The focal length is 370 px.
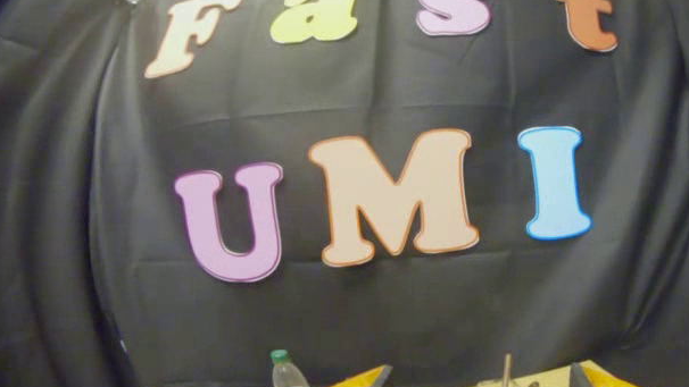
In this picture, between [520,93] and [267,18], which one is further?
[267,18]

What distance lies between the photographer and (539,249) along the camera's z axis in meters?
0.777

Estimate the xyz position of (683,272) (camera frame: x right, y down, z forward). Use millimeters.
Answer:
(875, 235, 659)

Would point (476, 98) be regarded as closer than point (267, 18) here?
Yes

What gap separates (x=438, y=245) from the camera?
816 mm

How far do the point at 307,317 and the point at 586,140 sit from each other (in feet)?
2.786

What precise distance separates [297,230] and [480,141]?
19.15 inches

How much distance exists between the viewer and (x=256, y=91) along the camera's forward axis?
0.911 metres

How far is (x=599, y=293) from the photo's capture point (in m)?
0.703

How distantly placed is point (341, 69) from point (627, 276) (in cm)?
93.0

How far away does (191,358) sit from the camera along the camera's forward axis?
891mm

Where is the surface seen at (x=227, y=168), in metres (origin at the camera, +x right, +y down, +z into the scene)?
(-0.298, -0.074, 0.906)

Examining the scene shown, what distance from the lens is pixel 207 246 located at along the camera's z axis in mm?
904

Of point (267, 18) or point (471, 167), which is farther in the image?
point (267, 18)

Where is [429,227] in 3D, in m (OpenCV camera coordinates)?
(0.190, 0.088, 0.822)

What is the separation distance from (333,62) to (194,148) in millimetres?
423

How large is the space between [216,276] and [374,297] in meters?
0.408

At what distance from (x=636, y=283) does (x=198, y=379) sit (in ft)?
4.060

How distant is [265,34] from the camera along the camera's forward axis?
926mm

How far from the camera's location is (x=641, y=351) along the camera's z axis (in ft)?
2.199

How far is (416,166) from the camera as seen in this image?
83.7 centimetres
